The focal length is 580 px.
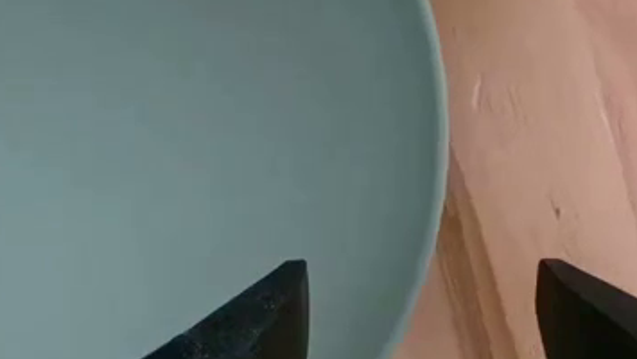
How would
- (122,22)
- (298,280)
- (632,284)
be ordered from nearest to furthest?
(298,280)
(632,284)
(122,22)

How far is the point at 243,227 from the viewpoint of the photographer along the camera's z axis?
162 mm

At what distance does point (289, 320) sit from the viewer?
0.087m

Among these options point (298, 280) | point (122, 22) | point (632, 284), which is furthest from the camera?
point (122, 22)

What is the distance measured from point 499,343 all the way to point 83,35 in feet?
0.473

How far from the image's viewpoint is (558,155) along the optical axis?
15.2 centimetres

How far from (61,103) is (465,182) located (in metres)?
0.116

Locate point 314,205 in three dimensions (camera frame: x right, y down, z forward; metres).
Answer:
(-0.001, 0.007, 0.156)

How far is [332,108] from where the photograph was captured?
0.505ft

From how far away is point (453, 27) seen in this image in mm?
159

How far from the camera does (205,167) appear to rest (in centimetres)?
16.6

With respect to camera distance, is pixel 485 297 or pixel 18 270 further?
pixel 18 270

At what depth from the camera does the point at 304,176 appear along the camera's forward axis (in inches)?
6.21

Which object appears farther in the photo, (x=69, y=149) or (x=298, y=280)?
(x=69, y=149)

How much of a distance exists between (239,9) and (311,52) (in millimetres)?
25

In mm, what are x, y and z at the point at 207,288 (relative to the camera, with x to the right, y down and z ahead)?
(-30, 30, 163)

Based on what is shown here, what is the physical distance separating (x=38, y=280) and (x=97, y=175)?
0.111 ft

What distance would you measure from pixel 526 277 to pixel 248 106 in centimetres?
8.8

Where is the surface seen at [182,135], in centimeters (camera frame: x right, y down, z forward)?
(-3.8, -1.2, 16.7)

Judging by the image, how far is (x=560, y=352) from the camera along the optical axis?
9.1 cm

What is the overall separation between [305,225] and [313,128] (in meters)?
0.026

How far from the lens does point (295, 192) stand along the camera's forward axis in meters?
0.159
